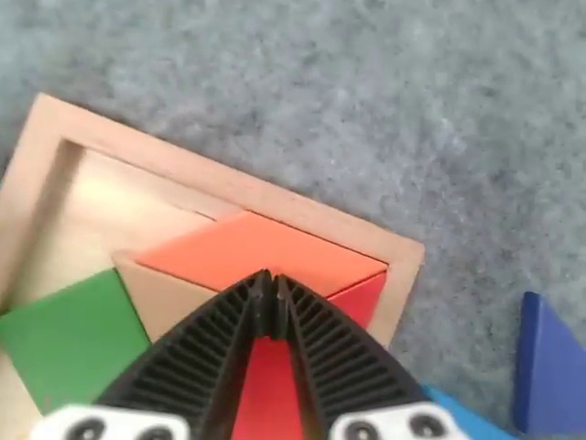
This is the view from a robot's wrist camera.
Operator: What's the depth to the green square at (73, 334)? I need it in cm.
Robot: About 11.7 cm from the camera.
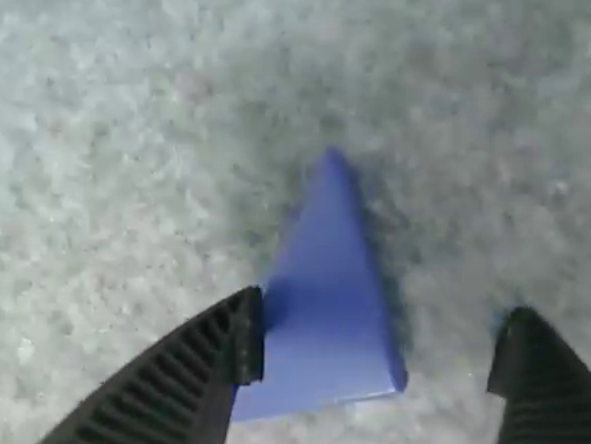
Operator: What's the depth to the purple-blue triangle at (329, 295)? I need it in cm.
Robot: About 12.4 cm from the camera.
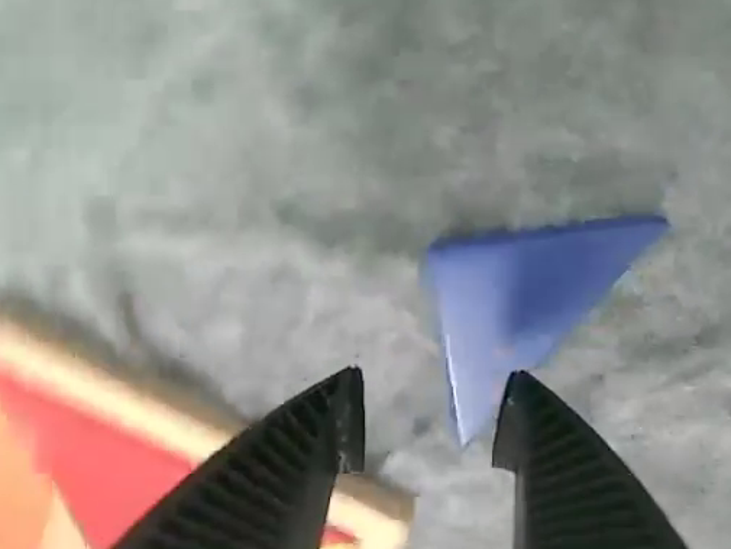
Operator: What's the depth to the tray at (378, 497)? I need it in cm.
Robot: About 16.2 cm from the camera.
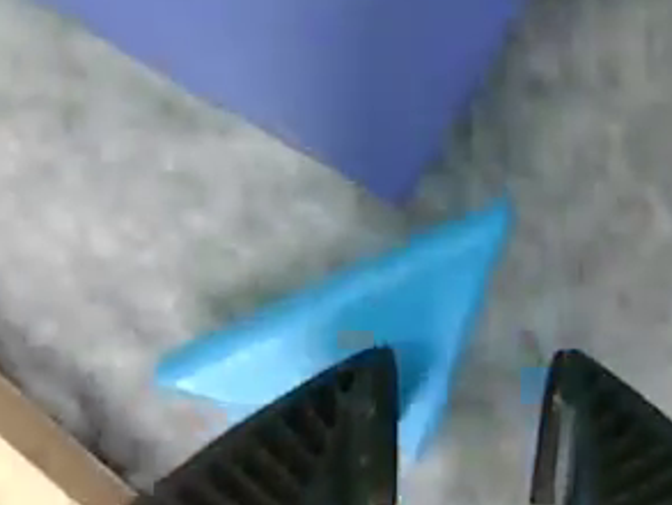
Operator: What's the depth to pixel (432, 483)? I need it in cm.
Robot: About 13.8 cm from the camera.
